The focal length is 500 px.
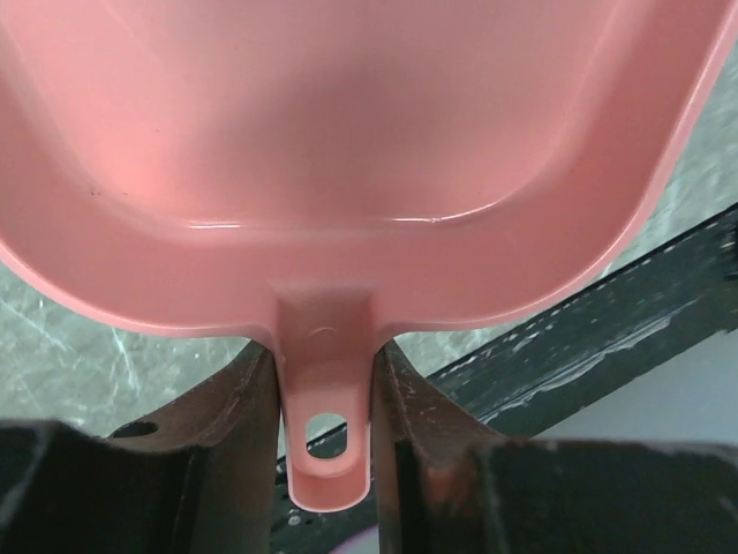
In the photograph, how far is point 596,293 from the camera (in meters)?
0.401

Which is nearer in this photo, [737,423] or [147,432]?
[147,432]

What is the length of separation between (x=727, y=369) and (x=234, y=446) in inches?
21.67

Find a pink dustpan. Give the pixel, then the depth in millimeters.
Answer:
[326, 173], 135 millimeters

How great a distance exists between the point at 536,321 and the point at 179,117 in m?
0.338

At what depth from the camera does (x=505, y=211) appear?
0.135 m

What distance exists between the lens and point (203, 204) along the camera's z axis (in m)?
0.136

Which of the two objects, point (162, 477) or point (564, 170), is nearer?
point (162, 477)

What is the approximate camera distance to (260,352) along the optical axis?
119 mm

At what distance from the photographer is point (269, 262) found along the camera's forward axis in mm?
135

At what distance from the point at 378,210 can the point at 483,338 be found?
276 millimetres

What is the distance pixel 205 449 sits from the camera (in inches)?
2.45

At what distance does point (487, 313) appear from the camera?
0.389 feet

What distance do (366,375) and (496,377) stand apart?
12.02 inches

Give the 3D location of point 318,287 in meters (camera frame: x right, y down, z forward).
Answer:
(-0.013, 0.003, 0.131)

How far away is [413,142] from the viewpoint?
0.134m

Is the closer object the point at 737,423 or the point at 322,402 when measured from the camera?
the point at 322,402

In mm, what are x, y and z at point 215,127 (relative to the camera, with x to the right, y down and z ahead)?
(-39, -38, 126)
